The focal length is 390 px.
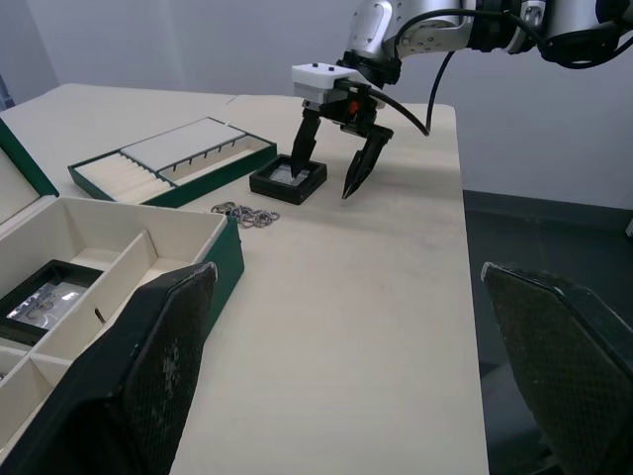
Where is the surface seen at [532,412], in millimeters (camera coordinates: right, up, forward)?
(45, -37, 81)

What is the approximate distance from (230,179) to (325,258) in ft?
0.596

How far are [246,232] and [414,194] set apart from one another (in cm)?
19.3

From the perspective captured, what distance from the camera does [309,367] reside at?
0.904 ft

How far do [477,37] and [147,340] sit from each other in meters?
0.397

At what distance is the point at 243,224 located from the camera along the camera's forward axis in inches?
15.94

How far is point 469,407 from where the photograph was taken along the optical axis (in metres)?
0.247

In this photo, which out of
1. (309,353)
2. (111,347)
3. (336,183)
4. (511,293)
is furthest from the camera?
(336,183)

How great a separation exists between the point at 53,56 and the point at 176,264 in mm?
979

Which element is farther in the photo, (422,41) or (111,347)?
(422,41)

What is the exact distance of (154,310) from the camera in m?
0.069

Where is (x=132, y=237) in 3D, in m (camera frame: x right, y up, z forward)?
(-0.165, -0.001, 0.346)

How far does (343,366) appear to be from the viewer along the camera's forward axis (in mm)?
275

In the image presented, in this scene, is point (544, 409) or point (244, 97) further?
point (244, 97)

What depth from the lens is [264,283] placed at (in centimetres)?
34.2

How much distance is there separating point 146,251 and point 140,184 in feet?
0.441

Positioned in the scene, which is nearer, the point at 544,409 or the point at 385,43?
the point at 544,409

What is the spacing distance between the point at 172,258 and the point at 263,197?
13.5cm

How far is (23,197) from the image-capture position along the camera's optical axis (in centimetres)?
32.9

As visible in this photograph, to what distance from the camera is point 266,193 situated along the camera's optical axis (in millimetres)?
445

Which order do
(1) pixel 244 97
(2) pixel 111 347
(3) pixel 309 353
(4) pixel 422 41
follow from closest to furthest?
(2) pixel 111 347, (3) pixel 309 353, (4) pixel 422 41, (1) pixel 244 97

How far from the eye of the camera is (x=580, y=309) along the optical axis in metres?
0.069

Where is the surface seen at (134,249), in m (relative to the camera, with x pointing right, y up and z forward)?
(-0.152, -0.010, 0.321)
